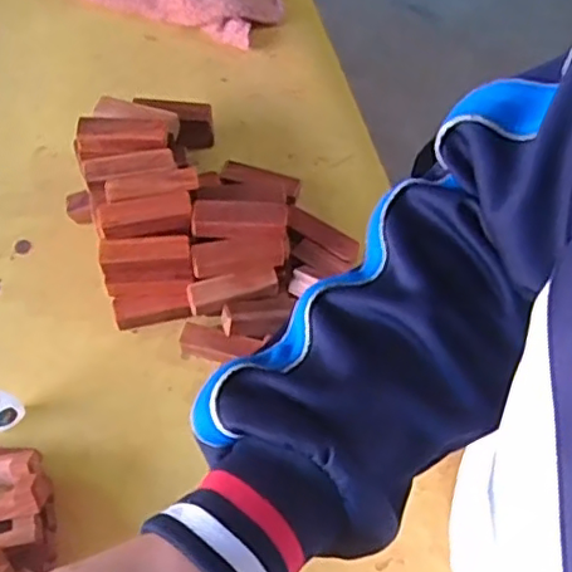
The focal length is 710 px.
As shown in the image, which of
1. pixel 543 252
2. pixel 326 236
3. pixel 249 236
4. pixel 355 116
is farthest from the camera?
pixel 355 116

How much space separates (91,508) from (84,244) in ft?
0.79

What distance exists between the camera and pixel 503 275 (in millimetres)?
307

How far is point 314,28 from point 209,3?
0.12 metres

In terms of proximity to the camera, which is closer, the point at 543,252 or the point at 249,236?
the point at 543,252

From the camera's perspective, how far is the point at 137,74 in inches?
29.67

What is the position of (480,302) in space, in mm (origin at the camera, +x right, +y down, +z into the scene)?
(84, 8, 315)

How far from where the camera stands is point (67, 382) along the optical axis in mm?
605

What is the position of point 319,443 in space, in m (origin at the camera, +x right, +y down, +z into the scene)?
(0.013, 0.060, 0.267)

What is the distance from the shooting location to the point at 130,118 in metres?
0.64

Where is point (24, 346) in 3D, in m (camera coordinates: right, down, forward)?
(-0.234, 0.054, 0.621)

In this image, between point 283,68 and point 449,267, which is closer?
point 449,267

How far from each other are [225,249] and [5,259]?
0.22 m

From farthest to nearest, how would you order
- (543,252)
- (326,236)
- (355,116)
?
1. (355,116)
2. (326,236)
3. (543,252)

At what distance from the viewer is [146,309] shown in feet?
2.03

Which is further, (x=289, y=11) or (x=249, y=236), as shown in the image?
(x=289, y=11)

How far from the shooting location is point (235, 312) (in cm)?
60.3

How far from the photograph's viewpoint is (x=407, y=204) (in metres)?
0.34

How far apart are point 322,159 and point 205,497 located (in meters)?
0.51

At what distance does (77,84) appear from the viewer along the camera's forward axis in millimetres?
741

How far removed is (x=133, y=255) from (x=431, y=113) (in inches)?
39.50

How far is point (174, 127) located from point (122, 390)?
24.3 cm

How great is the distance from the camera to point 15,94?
0.74m
